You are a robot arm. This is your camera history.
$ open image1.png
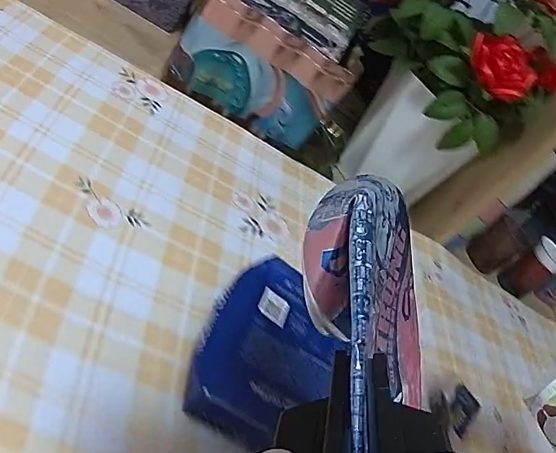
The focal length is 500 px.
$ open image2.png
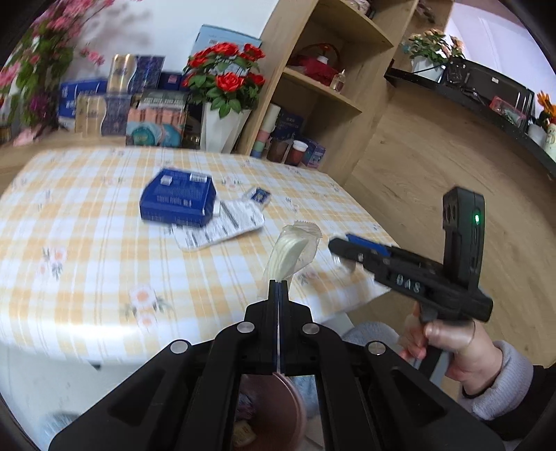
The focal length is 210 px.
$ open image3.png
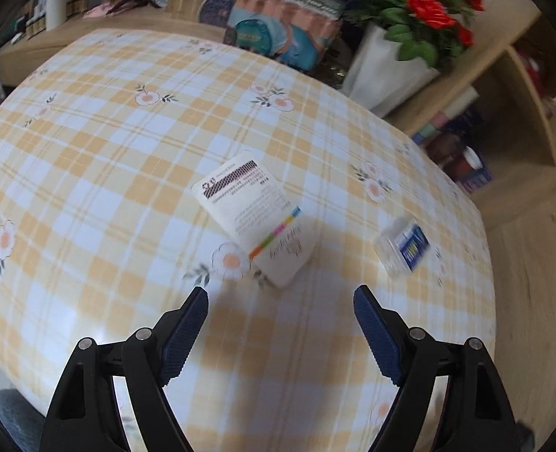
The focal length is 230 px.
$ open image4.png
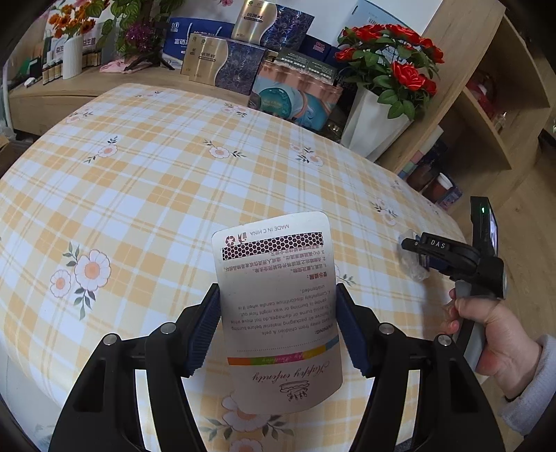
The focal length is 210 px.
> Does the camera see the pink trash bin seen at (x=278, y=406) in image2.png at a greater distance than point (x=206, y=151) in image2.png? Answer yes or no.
No.
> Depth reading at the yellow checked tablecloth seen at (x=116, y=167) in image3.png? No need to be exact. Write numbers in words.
One hundred sixty-three millimetres.
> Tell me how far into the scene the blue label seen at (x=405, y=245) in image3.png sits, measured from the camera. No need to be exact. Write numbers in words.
Two hundred twenty-four millimetres.
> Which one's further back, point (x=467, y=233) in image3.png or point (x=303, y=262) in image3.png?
Point (x=467, y=233) in image3.png.
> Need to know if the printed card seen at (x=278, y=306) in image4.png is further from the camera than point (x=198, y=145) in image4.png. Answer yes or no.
No.
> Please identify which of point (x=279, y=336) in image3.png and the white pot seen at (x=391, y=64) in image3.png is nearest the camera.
Point (x=279, y=336) in image3.png.
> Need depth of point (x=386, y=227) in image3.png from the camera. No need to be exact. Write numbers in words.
Two hundred sixty-two millimetres.
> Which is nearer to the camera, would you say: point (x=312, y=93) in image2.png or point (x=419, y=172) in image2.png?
Point (x=419, y=172) in image2.png.
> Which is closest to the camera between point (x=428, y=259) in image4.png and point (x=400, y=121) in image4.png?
Point (x=428, y=259) in image4.png.
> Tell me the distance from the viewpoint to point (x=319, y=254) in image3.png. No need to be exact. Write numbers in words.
Two hundred eight millimetres.
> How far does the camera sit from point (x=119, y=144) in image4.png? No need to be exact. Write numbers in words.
Two hundred twenty-six millimetres.
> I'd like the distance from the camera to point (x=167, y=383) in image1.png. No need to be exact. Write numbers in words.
Three hundred sixteen millimetres.
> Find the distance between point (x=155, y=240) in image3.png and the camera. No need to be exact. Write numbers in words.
One hundred fifty-seven millimetres.
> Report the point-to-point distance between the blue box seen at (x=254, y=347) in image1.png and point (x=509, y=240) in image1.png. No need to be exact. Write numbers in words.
Six hundred eight millimetres.
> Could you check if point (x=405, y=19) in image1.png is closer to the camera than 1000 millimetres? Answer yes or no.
Yes.
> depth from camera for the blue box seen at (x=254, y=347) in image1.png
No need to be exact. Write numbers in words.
Three hundred twenty-eight millimetres.
